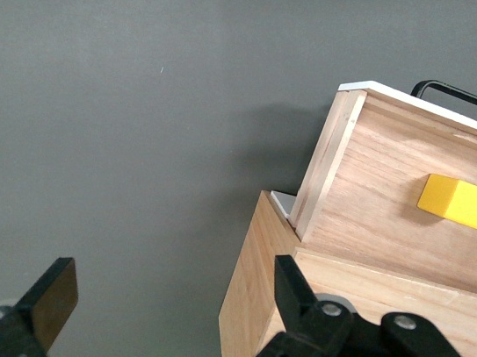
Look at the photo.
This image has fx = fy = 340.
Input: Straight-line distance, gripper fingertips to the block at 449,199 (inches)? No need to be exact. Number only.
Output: 15
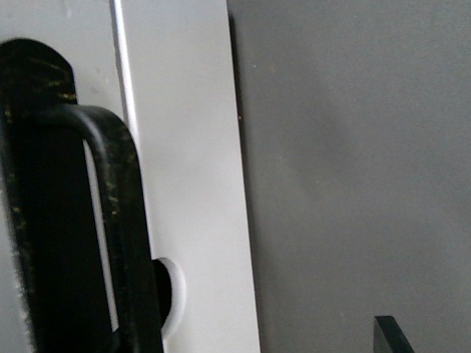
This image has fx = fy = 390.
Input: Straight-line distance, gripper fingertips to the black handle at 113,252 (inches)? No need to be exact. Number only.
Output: 3
